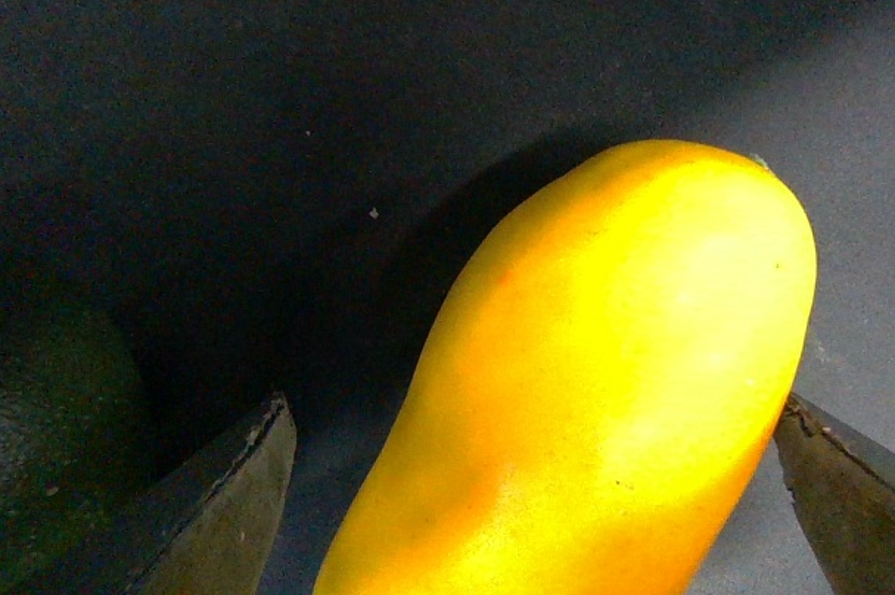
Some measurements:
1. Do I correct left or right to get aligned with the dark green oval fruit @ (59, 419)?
Easy: left.
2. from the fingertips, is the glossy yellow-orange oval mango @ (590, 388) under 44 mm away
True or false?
true
